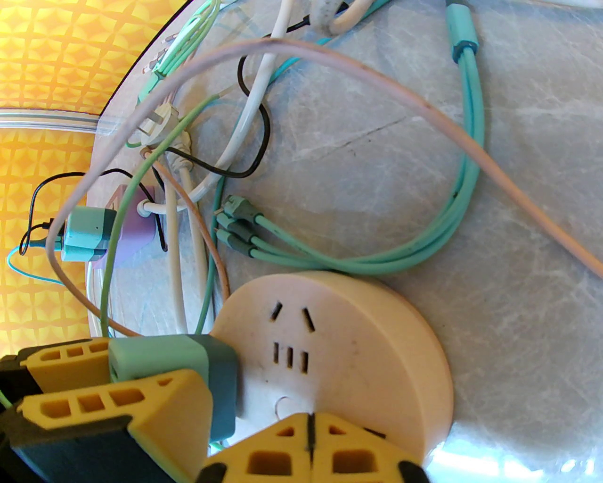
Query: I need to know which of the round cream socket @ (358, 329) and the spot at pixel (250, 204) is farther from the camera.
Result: The spot at pixel (250, 204) is farther.
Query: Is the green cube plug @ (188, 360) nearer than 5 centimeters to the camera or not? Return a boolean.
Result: false
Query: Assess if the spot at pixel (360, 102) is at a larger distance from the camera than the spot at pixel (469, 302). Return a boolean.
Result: true
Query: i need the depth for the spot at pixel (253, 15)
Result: It's 15.9 centimeters away.
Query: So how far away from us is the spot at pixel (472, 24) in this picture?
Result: 7.0 centimeters from the camera.
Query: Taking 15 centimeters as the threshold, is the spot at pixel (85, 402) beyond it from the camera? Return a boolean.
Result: false
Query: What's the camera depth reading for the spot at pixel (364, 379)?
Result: 8.1 centimeters or so.
